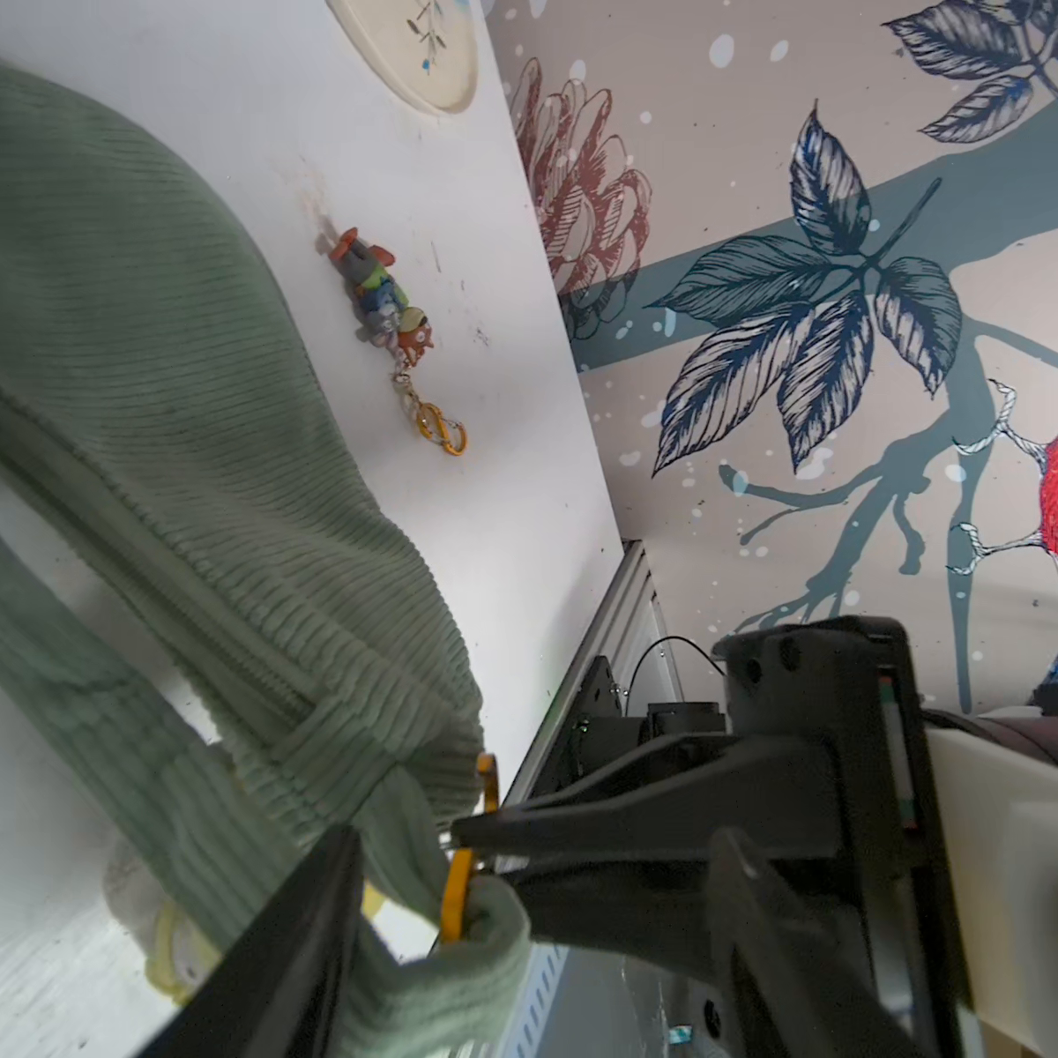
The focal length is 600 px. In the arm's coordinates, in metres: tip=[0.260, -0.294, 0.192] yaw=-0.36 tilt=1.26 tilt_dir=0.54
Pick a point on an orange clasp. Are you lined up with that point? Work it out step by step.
Orange clasp: at (459, 893)
Spot straight below the gripper: (542, 853)
Gap right in the picture ≈ 0.017 m (measured parallel to the ground, though from here the point appears left of the landing spot)
Gap up in the picture ≈ -0.010 m
Picture right, in the arm's axes = (cos(yaw), sin(yaw)) = (cos(-0.36), sin(-0.36)) = (0.936, -0.352)
Picture up, in the arm's axes = (-sin(yaw), cos(yaw)) = (0.352, 0.936)
Move = gap right × picture right + gap up × picture up = 0.017 × (0.936, -0.352) + (-0.010) × (0.352, 0.936) = (0.012, -0.015) m
New position = tip + move = (0.260, -0.294) + (0.012, -0.015) = (0.272, -0.309) m
Distance to move = √(0.012² + (-0.015)²) = 0.019 m
Lined up (within 0.02 m)? 0.019 < 0.02, so yes
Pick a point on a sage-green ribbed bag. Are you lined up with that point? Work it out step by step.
Sage-green ribbed bag: at (117, 384)
Spot straight below the gripper: (542, 853)
Gap right in the picture ≈ -0.011 m
Gap up in the picture ≈ 0.123 m
Picture right, in the arm's axes = (cos(yaw), sin(yaw)) = (cos(-0.36), sin(-0.36)) = (0.936, -0.352)
Picture up, in the arm's axes = (-sin(yaw), cos(yaw)) = (0.352, 0.936)
Move = gap right × picture right + gap up × picture up = -0.011 × (0.936, -0.352) + 0.123 × (0.352, 0.936) = (0.033, 0.119) m
New position = tip + move = (0.260, -0.294) + (0.033, 0.119) = (0.293, -0.175) m
Distance to move = √(0.033² + 0.119²) = 0.123 m
Lined up (within 0.02 m)? 0.123 ≥ 0.02, so no
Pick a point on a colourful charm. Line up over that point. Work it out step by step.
Colourful charm: at (383, 297)
Spot straight below the gripper: (542, 853)
Gap right in the picture ≈ 0.108 m (measured parallel to the ground, though from here the point appears left of the landing spot)
Gap up in the picture ≈ 0.249 m
Picture right, in the arm's axes = (cos(yaw), sin(yaw)) = (cos(-0.36), sin(-0.36)) = (0.936, -0.352)
Picture up, in the arm's axes = (-sin(yaw), cos(yaw)) = (0.352, 0.936)
Move = gap right × picture right + gap up × picture up = 0.108 × (0.936, -0.352) + 0.249 × (0.352, 0.936) = (0.189, 0.195) m
New position = tip + move = (0.260, -0.294) + (0.189, 0.195) = (0.449, -0.099) m
Distance to move = √(0.189² + 0.195²) = 0.272 m
Lined up before moving (within 0.02 m)? 0.272 ≥ 0.02, so no
